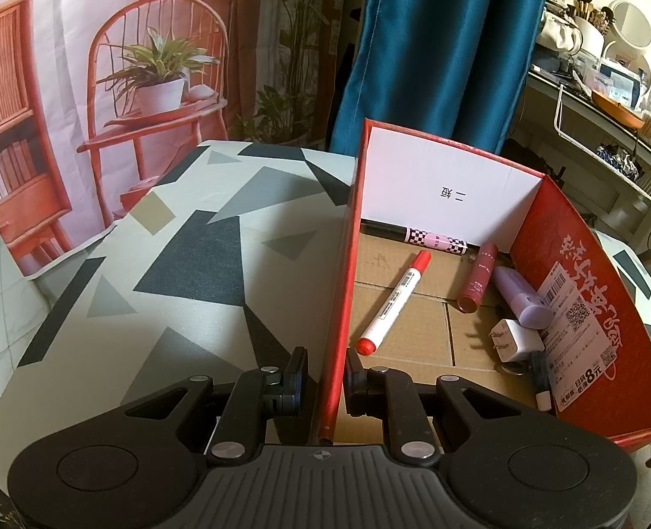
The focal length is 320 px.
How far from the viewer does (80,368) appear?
8.03 inches

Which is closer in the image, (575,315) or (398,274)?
(575,315)

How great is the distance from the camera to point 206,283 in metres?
0.295

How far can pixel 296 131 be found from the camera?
1.179 m

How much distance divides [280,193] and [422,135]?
0.658 feet

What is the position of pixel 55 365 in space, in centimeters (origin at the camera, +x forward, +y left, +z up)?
(19.9, 23.9, -8.5)

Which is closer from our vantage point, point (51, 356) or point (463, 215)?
point (51, 356)

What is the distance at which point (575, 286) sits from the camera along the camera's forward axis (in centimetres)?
23.5

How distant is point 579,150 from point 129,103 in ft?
4.903

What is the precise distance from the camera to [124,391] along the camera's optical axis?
0.202 m

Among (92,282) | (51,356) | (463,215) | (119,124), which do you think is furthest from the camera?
(119,124)

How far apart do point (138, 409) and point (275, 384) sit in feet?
0.144

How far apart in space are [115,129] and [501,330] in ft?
2.984

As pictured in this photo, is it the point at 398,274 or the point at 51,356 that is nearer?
the point at 51,356

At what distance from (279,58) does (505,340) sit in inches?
42.06

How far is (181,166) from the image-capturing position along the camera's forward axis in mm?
455

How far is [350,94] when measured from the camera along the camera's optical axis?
0.473 m

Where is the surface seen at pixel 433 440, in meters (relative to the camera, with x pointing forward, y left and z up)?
(0.060, -0.024, -0.038)

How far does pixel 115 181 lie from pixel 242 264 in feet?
2.254

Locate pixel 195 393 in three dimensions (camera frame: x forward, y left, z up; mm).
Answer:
(81, 37, -36)

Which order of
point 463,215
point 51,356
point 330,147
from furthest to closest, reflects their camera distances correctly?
point 330,147 > point 463,215 > point 51,356

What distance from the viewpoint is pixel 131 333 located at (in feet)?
0.789

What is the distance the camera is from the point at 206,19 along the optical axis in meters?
0.651
